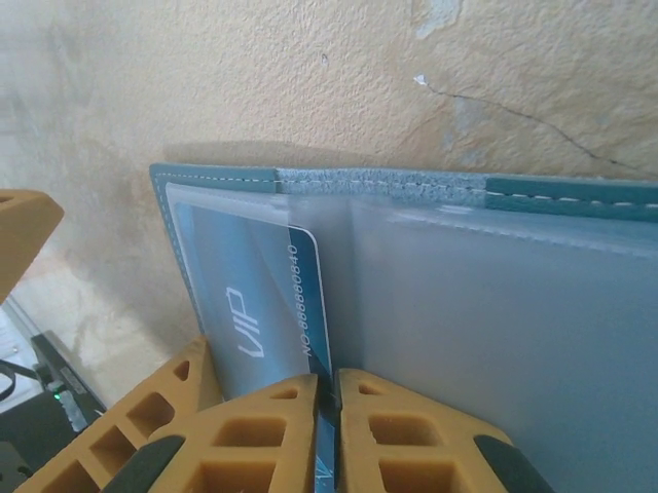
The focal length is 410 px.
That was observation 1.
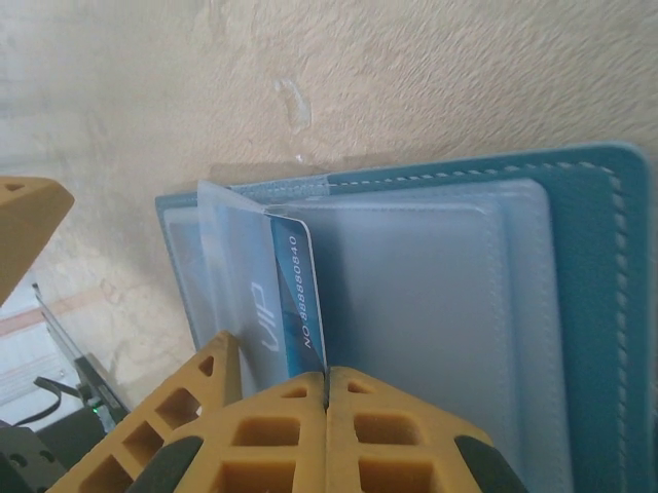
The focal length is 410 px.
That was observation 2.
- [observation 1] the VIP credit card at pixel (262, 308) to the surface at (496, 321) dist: 6 cm
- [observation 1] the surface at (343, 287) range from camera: 9 cm
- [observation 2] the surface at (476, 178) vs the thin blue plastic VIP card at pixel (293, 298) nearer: The surface at (476, 178)
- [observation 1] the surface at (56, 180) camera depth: 21 cm
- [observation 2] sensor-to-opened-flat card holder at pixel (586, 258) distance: 6 cm
